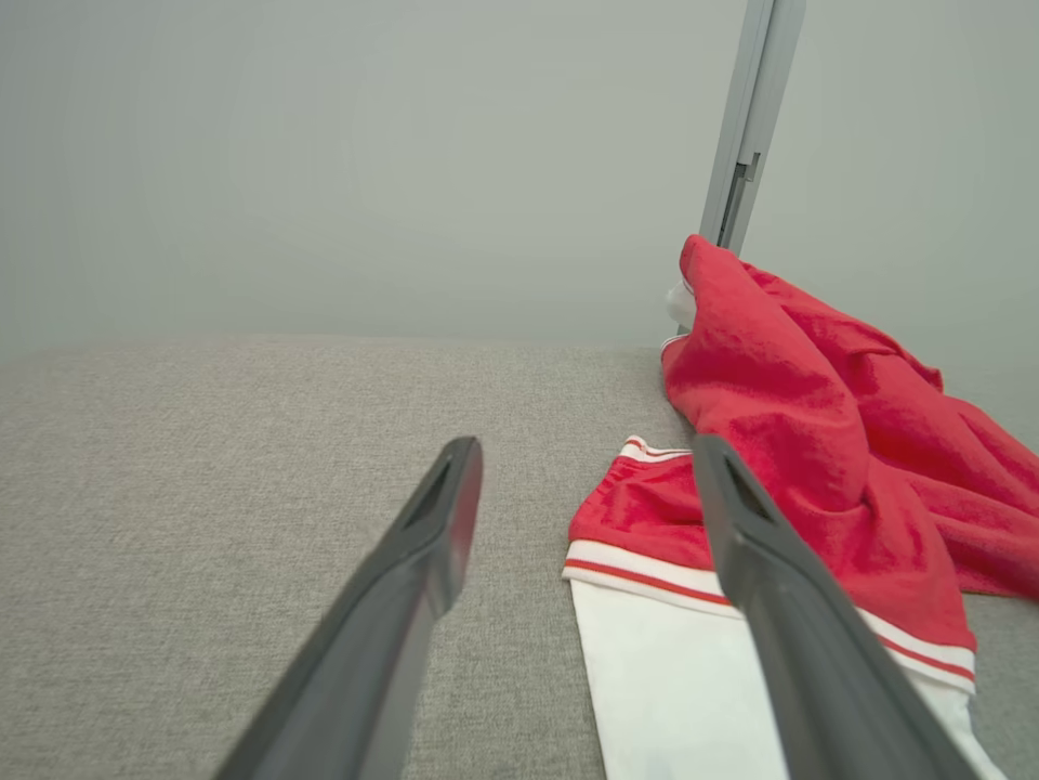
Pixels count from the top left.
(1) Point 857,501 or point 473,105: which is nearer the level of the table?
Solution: Point 857,501.
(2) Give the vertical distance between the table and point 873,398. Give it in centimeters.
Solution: 2.7 cm.
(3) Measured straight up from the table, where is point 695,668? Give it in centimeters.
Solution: 0.0 cm.
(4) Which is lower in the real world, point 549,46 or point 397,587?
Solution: Point 397,587.
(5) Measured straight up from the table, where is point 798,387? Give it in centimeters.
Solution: 4.6 cm.
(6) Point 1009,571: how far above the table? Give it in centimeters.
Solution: 0.0 cm.
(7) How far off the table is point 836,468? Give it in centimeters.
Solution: 3.4 cm.
